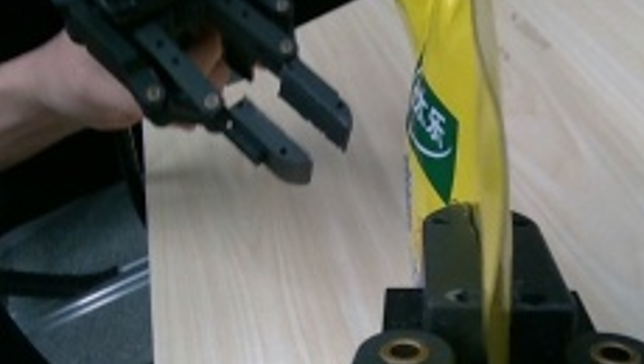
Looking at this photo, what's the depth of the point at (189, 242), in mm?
396 mm
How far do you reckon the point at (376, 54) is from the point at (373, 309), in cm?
21.8 cm
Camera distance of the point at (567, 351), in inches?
2.7 in
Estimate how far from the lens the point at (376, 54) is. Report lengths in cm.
45.3 cm
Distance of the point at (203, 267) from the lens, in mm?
375 mm
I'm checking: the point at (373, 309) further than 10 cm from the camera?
Yes
